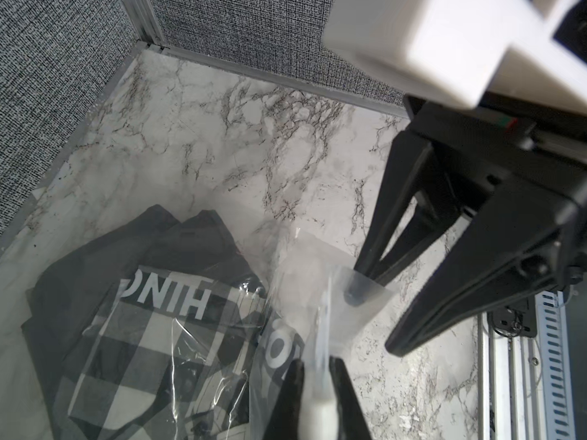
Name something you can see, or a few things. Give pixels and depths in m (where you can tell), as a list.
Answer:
- folded shirt (143, 340)
- white clip (317, 418): 0.067 m

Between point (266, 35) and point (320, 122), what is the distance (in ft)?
0.651

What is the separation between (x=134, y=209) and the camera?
1.462ft

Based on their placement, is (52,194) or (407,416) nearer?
(407,416)

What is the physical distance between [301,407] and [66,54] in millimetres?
675

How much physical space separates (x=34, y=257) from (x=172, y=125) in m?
0.266

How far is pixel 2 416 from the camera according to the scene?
13.92 inches

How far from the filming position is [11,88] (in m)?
0.465

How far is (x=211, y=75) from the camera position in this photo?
54.4 centimetres

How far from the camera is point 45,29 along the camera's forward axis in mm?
479

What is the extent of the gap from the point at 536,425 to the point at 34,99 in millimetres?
885

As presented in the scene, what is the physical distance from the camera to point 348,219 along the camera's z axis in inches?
17.95

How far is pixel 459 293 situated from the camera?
0.103m

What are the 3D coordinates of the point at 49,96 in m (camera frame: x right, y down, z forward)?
(-0.410, -0.196, 0.496)

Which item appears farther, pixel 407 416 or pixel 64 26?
pixel 64 26

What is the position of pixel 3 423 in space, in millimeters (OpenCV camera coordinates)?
(-332, 219, 352)

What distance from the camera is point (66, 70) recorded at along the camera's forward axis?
1.689 ft
